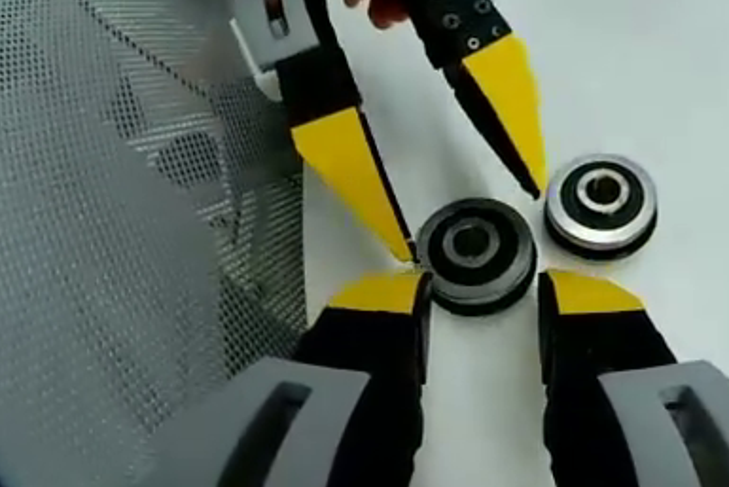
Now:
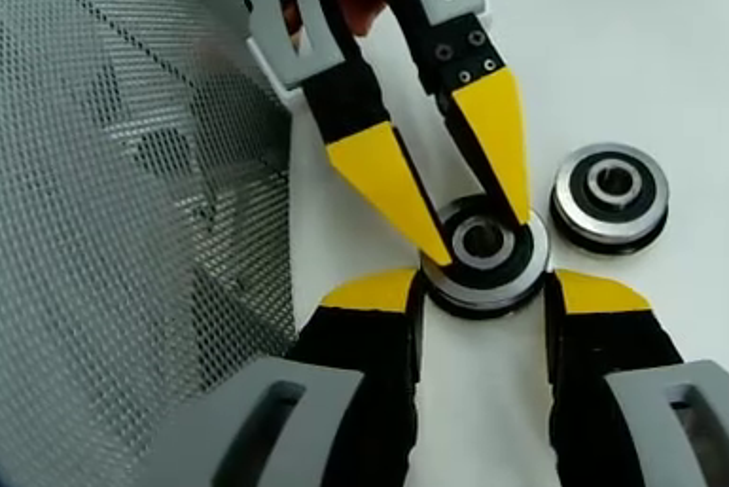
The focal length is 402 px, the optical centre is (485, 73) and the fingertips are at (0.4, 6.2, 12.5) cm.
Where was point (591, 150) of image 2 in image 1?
[582, 161]
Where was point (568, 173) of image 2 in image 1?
[560, 183]
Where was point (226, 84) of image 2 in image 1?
[241, 96]
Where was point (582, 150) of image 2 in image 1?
[573, 161]
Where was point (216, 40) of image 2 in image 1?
[225, 51]
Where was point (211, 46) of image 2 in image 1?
[221, 57]
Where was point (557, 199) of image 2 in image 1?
[549, 210]
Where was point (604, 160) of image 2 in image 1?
[594, 170]
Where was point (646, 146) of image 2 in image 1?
[635, 154]
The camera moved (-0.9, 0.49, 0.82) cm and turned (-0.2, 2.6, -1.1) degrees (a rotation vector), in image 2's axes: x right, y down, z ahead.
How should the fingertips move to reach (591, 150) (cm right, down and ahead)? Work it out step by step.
In image 1: (582, 161)
Lens distortion: small
With the camera's turn undone = (582, 161) rotated by (0.2, -2.6, 1.1) degrees = (561, 160)
Disparity in x = 561 - 591 = -30 px
Pixels from centre = 561 - 485 = 76 px
Depth = (focal length * move right - pixels from centre * move ahead) / disparity = (402 * (-0.9) - 76 * 0.82) / (-30) = (-361.8 - 62.32) / (-30) = -424.12 / (-30) = 14.1 cm
Right of the camera: about 3.9 cm
Down from the camera: about 2.8 cm
From the fingertips = (right, down, depth) - fingertips = (3.9, 2.8, 14.1) - (0.4, 6.2, 12.5) = (3.5, -3.4, 1.6) cm
Between the fingers? no
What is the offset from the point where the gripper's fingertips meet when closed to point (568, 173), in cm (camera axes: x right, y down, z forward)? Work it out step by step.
In image 1: (560, 183)
Lens distortion: small
With the camera's turn undone = (560, 183) rotated by (0.2, -2.6, 1.1) degrees = (539, 182)
Disparity in x = 539 - 568 = -29 px
Pixels from centre = 539 - 485 = 54 px
Depth = (focal length * move right - pixels from centre * move ahead) / disparity = (402 * (-0.9) - 54 * 0.82) / (-29) = (-361.8 - 44.28) / (-29) = -406.08 / (-29) = 14.0 cm
Right of the camera: about 3.0 cm
Down from the camera: about 3.6 cm
From the fingertips = (right, down, depth) - fingertips = (3.0, 3.6, 14.0) - (0.4, 6.2, 12.5) = (2.6, -2.6, 1.5) cm
Between the fingers? no
